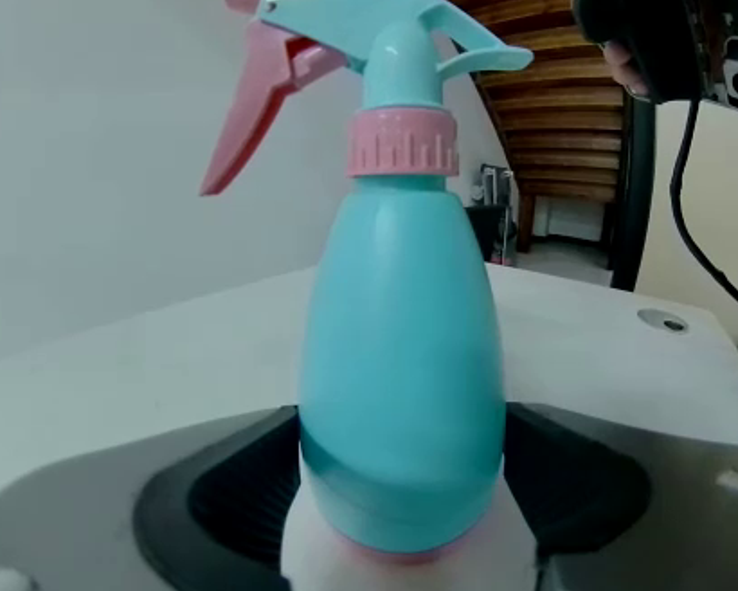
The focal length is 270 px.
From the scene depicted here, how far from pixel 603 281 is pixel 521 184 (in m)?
1.40

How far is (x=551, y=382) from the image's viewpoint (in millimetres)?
147

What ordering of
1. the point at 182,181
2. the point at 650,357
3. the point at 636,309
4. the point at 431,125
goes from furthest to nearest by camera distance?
the point at 182,181, the point at 636,309, the point at 650,357, the point at 431,125

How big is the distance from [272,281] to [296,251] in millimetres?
827

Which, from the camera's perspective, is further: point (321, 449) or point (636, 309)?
point (636, 309)

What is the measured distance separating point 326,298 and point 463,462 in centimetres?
5.3

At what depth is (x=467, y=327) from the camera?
2.31 inches

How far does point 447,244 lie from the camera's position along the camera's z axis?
5.9cm

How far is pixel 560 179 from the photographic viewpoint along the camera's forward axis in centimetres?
228.3

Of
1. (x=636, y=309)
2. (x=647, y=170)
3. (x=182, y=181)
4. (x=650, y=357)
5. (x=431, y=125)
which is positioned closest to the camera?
(x=431, y=125)

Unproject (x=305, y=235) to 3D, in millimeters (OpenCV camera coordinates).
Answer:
(-283, -262, 1174)

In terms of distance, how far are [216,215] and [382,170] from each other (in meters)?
1.04

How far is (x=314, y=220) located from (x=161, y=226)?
1.990 feet

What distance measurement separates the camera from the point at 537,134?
2029mm

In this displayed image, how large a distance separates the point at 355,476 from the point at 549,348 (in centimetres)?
18.5

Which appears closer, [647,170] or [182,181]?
[182,181]

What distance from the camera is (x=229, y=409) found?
0.15m

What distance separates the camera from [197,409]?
147 mm

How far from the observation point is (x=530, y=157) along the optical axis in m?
2.26

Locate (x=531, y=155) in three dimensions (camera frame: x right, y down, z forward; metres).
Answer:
(1.621, -1.411, 2.239)

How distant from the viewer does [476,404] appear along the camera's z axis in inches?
2.34

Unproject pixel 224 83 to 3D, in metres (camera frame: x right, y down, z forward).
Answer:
(-0.538, -0.732, 0.763)

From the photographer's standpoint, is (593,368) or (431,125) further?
(593,368)
